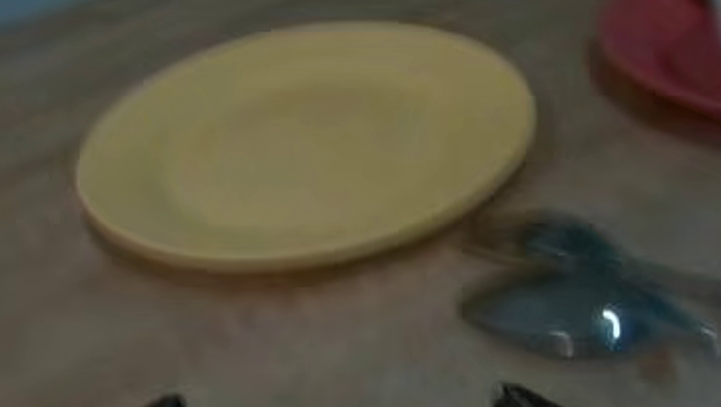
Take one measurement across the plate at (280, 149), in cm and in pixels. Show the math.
Physical size ≈ 19.5 cm
Edges: (75, 179), (535, 113)
Size in pixels = √((535 − 75)² + (179 − 113)²) = 465 px
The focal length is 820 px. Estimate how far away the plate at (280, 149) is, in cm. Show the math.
Distance = focal length × physical size ÷ size in pixels = 820 × 19.5 ÷ 465 = 34.4 cm
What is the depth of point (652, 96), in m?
0.341
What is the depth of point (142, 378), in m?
0.266
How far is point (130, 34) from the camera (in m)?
0.513
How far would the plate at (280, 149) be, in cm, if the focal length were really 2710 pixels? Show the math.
Distance = focal length × physical size ÷ size in pixels = 2710 × 19.5 ÷ 465 = 113.6 cm
